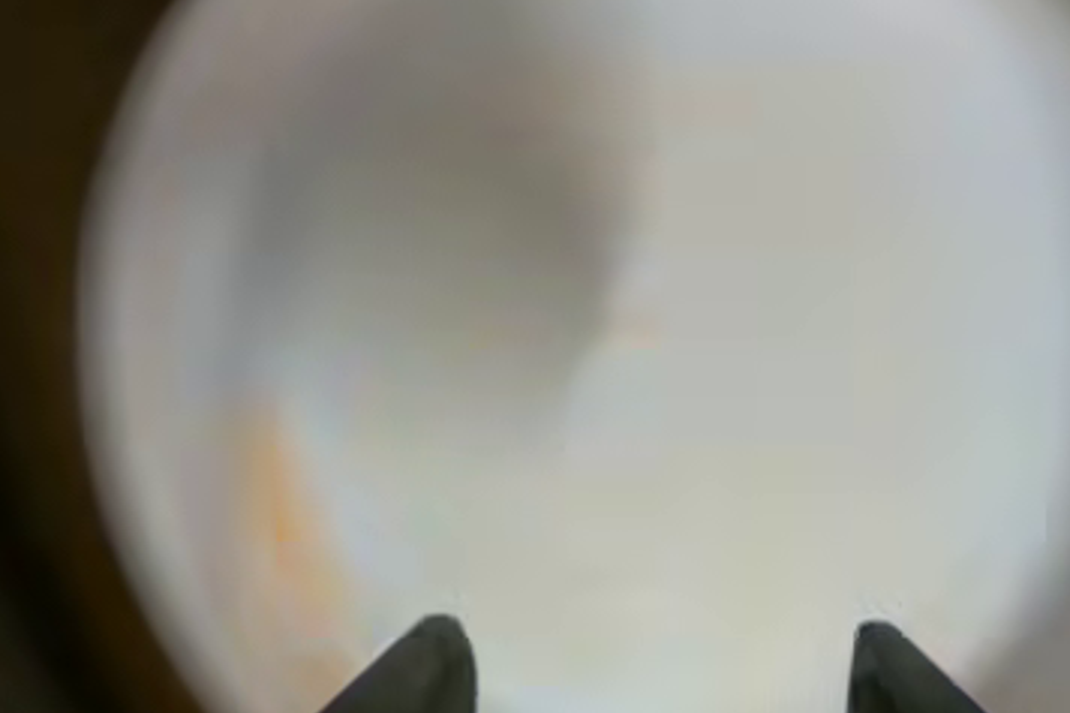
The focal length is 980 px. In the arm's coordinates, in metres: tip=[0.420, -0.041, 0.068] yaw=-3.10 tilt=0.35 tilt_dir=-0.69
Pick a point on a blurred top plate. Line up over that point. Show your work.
Blurred top plate: pixel (662, 284)
Where the gripper would land: (768, 432)
Offset right in the picture ≈ -0.019 m
Offset up in the picture ≈ 0.025 m
Picture right, in the arm's axes = (cos(yaw), sin(yaw)) = (cos(-3.10), sin(-3.10)) = (-0.999, -0.042)
Picture up, in the arm's axes = (-sin(yaw), cos(yaw)) = (0.042, -0.999)
Move = offset right × picture right + offset up × picture up = -0.019 × (-0.999, -0.042) + 0.025 × (0.042, -0.999) = (0.020, -0.024) m
New position = tip + move = (0.420, -0.041) + (0.020, -0.024) = (0.440, -0.065) m
Distance to move = √(0.020² + (-0.024)²) = 0.031 m
Already lined up (within 0.02 m)? 0.031 ≥ 0.02, so no
